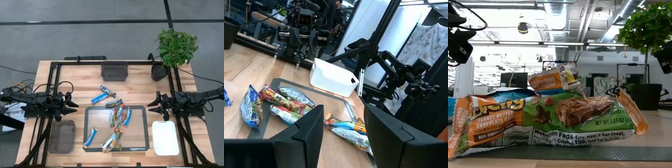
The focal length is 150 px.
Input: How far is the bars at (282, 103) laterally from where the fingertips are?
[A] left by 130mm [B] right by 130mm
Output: A
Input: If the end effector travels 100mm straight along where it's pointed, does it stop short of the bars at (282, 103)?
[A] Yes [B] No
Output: A
